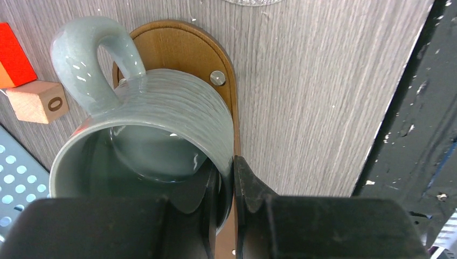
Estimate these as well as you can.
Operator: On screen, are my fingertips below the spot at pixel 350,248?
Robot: no
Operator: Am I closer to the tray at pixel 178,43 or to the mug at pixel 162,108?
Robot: the mug
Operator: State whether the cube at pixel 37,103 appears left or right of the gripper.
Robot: left
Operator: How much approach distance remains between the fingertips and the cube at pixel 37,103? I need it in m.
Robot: around 0.068 m
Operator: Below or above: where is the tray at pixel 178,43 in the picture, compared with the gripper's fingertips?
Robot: above
